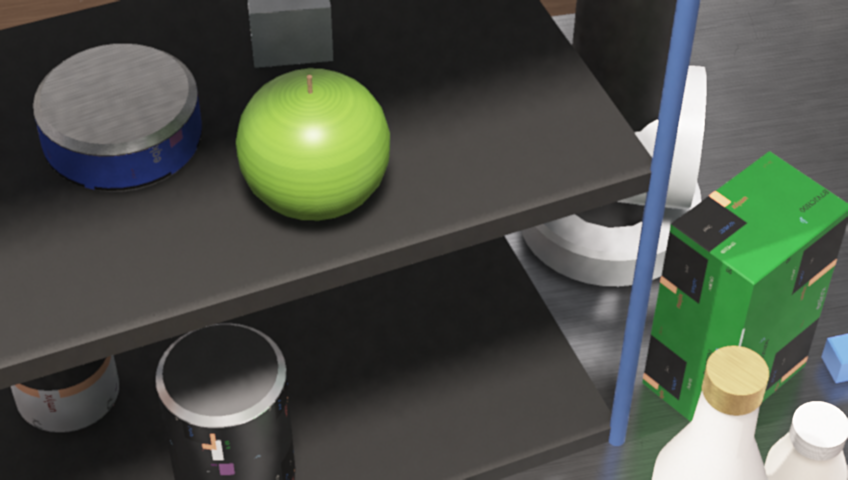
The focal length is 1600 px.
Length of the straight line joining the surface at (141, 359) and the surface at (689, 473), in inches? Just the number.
15.8
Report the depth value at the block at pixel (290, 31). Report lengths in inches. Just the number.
34.8
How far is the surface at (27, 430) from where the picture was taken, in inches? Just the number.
40.0
